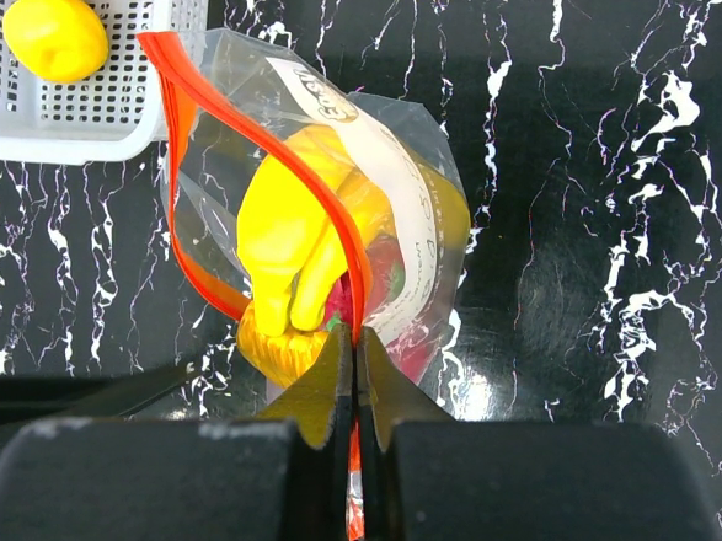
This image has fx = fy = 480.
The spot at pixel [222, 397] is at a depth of 436 mm.
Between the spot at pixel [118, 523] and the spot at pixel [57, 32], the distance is 483 mm.
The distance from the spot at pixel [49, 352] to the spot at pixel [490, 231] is 447 mm.
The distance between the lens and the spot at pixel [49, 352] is 486 mm.
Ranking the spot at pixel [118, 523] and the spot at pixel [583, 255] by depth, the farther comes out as the spot at pixel [583, 255].
